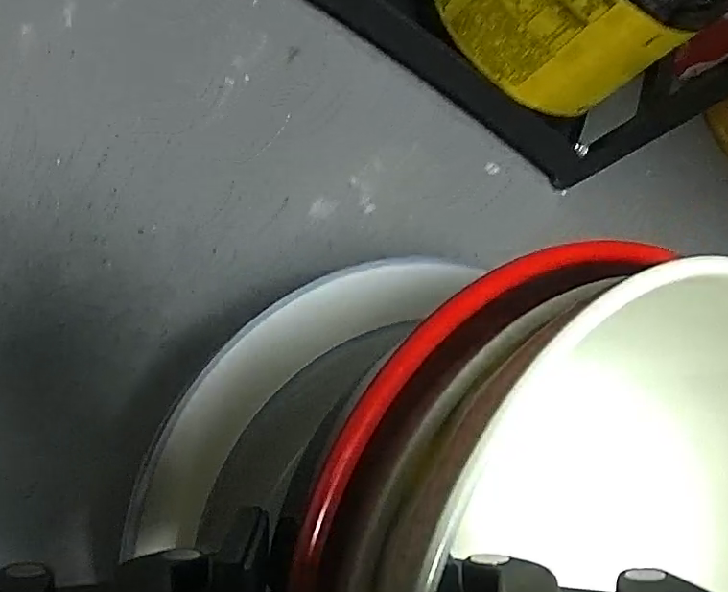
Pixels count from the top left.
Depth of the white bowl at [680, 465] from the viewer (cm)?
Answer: 18.8 centimetres.
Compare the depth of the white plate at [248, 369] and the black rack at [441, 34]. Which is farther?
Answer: The black rack.
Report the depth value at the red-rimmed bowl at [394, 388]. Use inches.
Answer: 5.3 inches.
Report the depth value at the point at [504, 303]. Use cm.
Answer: 14.5 centimetres.
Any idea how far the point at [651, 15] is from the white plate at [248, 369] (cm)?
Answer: 18.3 centimetres.
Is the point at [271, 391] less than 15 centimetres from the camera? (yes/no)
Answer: No.
